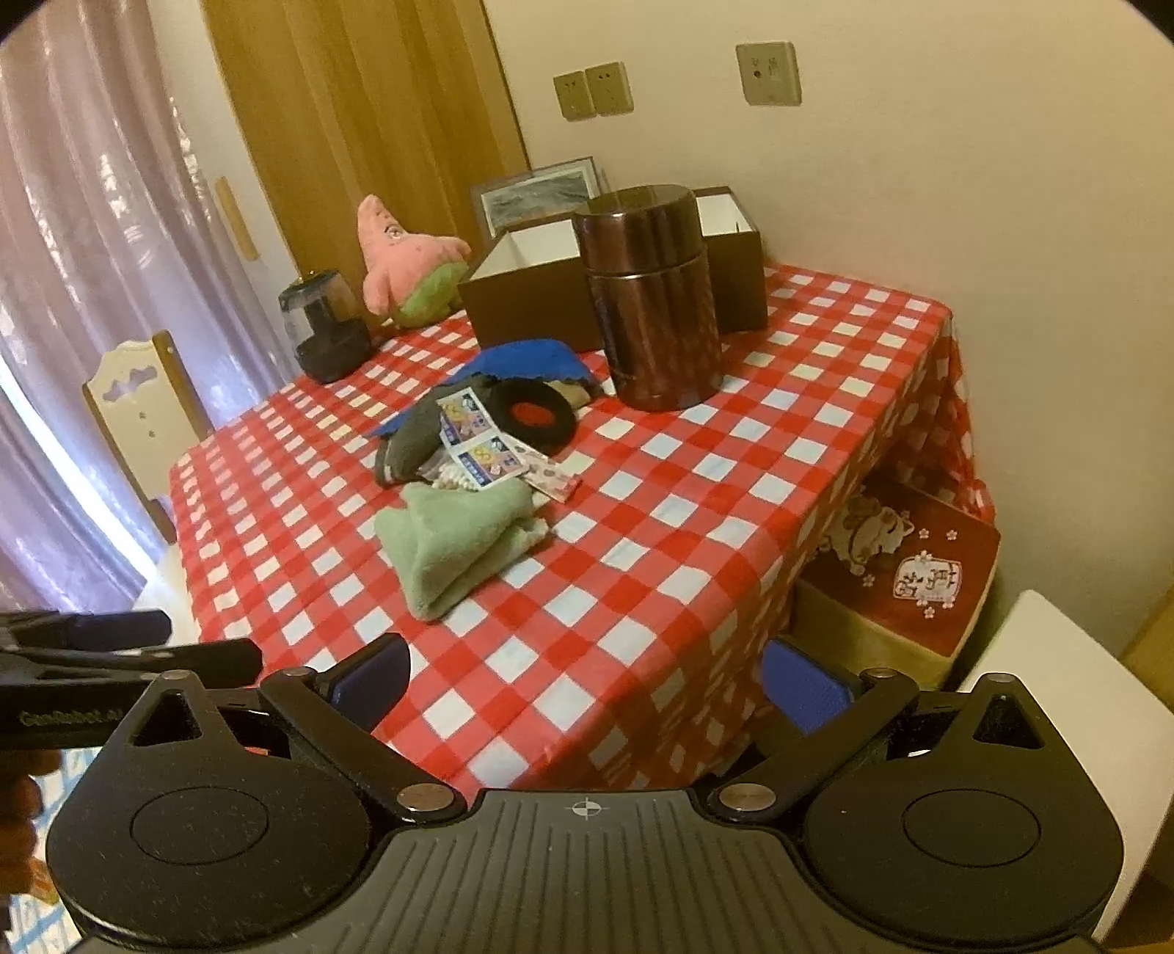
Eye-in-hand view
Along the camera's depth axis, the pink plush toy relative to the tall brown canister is farther.
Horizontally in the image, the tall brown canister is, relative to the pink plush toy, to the right.
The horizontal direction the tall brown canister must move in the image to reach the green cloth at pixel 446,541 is left.
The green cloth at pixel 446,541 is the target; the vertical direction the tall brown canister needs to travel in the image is down.
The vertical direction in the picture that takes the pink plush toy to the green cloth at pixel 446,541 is down.
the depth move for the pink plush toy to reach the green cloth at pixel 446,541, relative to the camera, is closer
